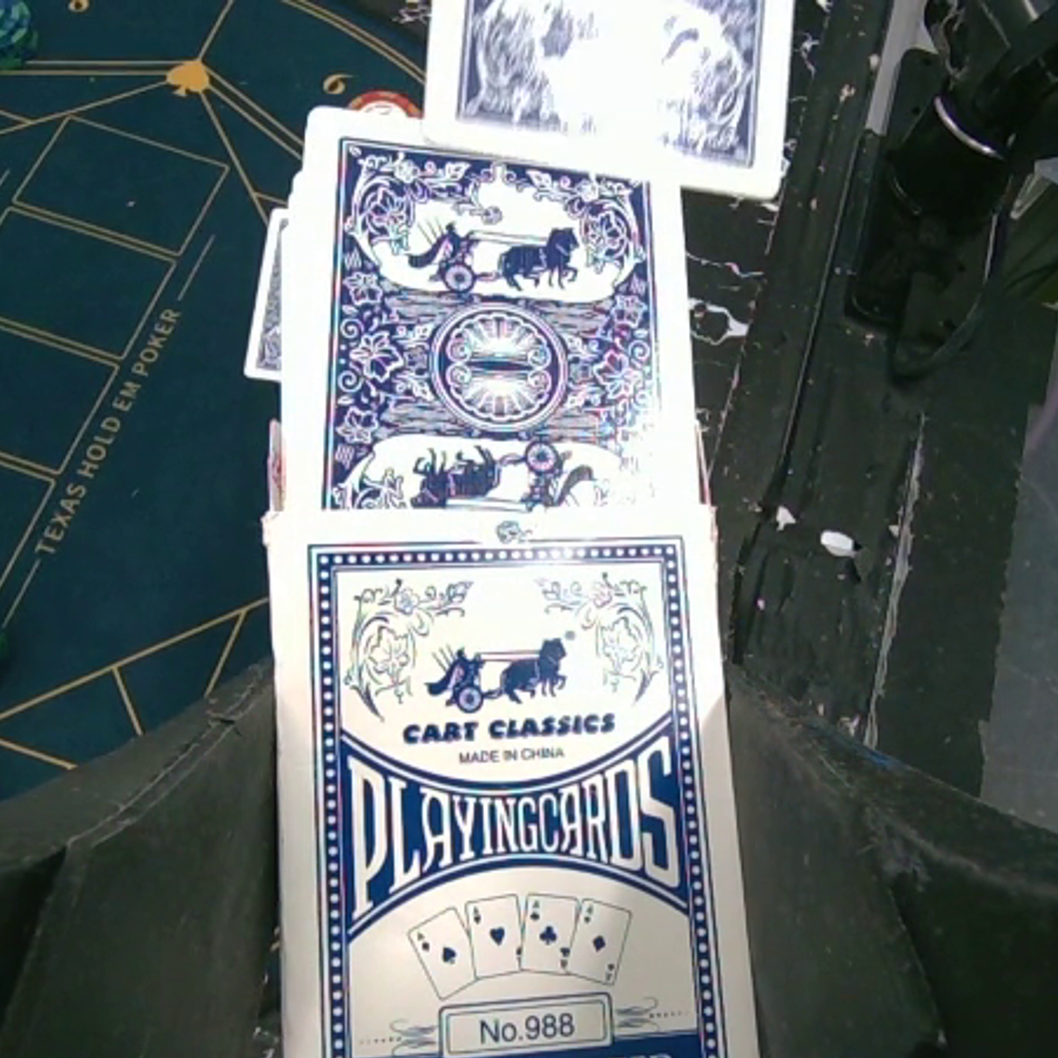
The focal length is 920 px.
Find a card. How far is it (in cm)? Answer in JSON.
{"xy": [641, 87], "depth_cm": 15.2}
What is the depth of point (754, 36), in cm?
15.6
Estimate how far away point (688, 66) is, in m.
0.153
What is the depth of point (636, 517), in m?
0.135
